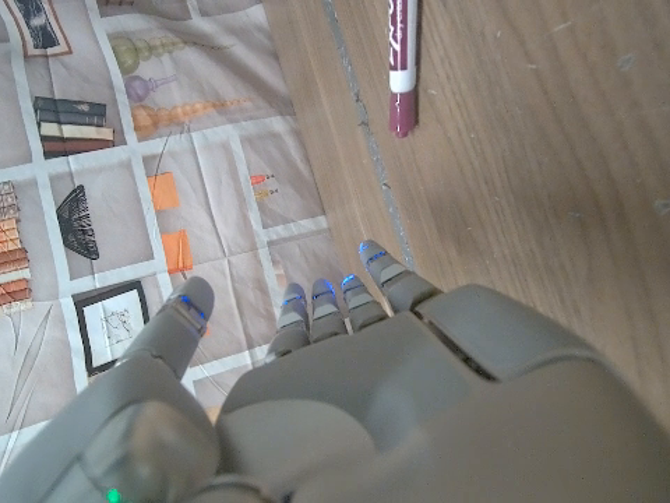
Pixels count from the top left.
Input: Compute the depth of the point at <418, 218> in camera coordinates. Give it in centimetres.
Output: Looks like 25.1 centimetres.
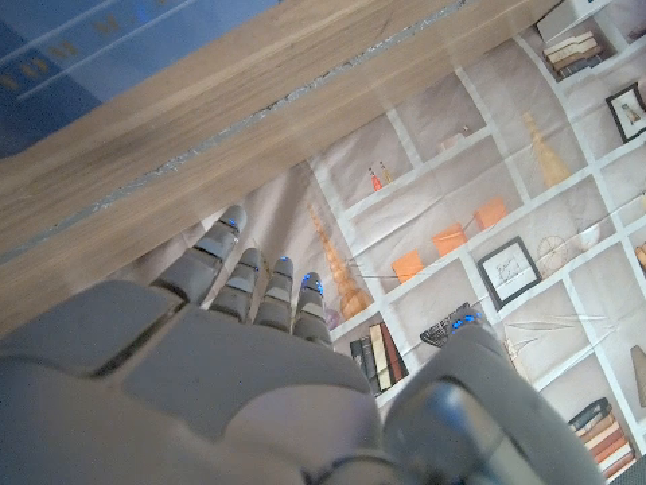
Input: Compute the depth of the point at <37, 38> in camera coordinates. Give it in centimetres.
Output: Looks like 8.2 centimetres.
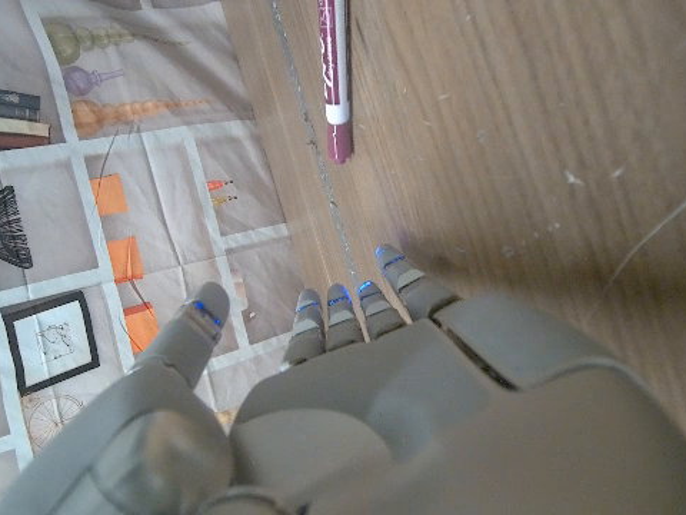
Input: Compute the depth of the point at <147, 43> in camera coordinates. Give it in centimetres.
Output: Looks like 52.3 centimetres.
